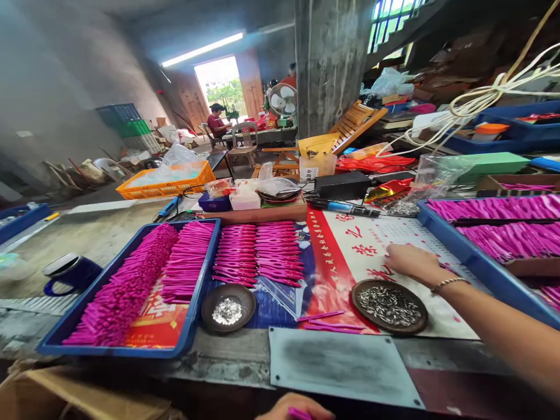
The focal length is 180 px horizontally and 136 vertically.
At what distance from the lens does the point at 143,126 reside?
3.51 m

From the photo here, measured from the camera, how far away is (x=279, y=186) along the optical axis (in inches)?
22.99

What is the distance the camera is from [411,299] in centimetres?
40.8

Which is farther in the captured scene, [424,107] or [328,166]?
[424,107]

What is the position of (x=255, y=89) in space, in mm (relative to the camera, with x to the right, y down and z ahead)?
(-683, -4324, 4973)

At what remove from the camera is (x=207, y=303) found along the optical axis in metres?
0.39

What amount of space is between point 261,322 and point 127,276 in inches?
13.39

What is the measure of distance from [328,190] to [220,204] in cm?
36.9

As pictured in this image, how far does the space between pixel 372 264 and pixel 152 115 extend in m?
5.69

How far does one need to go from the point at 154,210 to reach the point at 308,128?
1566 millimetres

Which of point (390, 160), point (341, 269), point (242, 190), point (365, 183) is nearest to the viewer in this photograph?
point (341, 269)

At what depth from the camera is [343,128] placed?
146.6 cm

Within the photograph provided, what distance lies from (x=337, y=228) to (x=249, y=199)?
0.962ft

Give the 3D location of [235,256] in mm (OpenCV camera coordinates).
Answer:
(-121, 169, 488)

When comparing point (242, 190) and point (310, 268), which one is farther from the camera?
point (242, 190)

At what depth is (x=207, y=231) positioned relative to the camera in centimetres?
54.3

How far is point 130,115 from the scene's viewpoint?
128.56 inches

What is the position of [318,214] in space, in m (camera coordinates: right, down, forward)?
(0.126, 0.022, 0.673)

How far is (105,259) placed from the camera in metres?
0.54

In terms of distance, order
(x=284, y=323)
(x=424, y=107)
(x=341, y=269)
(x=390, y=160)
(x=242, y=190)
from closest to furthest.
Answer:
(x=284, y=323) → (x=341, y=269) → (x=242, y=190) → (x=390, y=160) → (x=424, y=107)

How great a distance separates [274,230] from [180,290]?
12.93 inches

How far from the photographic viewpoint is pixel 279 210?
0.59 meters

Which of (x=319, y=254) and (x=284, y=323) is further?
(x=319, y=254)
